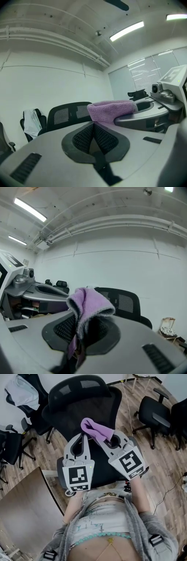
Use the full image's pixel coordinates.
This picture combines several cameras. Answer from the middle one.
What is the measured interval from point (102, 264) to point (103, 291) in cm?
121.5

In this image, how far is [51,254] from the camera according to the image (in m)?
2.375

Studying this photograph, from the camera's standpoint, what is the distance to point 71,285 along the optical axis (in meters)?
1.696

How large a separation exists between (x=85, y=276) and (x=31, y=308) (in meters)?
1.536

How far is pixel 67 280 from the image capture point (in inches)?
69.65

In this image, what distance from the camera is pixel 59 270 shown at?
1.973m

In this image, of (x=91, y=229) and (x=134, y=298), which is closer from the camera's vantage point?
(x=134, y=298)

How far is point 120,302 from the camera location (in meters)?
0.322

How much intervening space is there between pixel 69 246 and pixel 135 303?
99.91 inches

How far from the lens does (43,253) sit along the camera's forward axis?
2.787 meters

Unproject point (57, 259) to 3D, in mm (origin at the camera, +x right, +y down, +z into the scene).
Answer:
(-1420, -879, 2131)

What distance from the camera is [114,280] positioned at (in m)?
1.352

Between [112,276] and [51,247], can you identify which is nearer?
[112,276]

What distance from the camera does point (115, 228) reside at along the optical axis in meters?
1.568

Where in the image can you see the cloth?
(89, 305)

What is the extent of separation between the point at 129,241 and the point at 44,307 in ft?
6.549

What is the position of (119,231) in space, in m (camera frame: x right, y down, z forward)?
(0.839, -1.466, 1.505)
